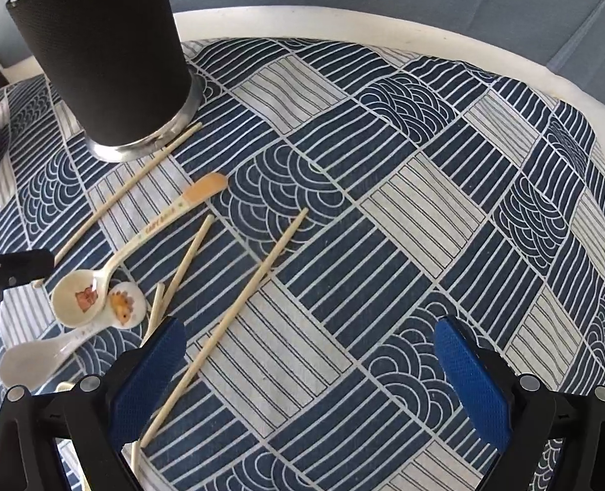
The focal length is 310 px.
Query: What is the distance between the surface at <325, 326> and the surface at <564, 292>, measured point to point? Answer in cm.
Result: approximately 20.7 centimeters
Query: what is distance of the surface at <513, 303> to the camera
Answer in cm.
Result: approximately 18.3 centimeters
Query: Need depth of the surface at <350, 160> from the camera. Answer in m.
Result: approximately 0.214 meters
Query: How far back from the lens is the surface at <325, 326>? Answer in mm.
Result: approximately 176 millimeters
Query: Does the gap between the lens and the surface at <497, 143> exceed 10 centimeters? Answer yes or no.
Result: yes
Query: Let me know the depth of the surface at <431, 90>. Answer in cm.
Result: approximately 24.0 centimeters
